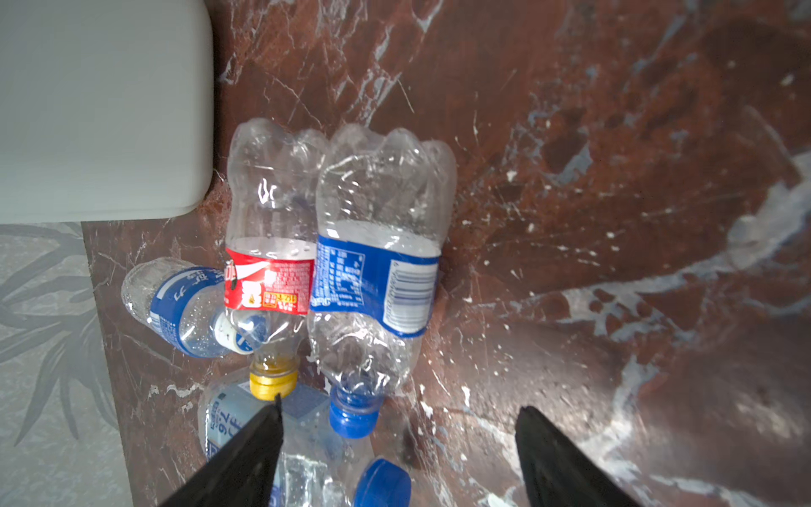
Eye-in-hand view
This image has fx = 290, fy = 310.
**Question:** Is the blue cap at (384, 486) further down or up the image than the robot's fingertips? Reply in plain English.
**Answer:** In the image, the blue cap at (384, 486) appears further down.

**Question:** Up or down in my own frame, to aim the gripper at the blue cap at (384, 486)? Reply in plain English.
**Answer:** It's down in the gripper's frame.

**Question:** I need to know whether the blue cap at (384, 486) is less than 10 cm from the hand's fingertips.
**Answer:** yes

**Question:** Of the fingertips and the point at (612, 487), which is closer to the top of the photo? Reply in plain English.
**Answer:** The fingertips are closer to the top edge than the point at (612, 487).

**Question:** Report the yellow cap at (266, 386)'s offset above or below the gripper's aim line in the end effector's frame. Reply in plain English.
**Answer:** It's 6.4 cm down.

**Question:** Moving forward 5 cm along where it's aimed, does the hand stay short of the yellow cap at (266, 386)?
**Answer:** yes

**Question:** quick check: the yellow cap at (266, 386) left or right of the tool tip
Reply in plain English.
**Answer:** It's left for the yellow cap at (266, 386).

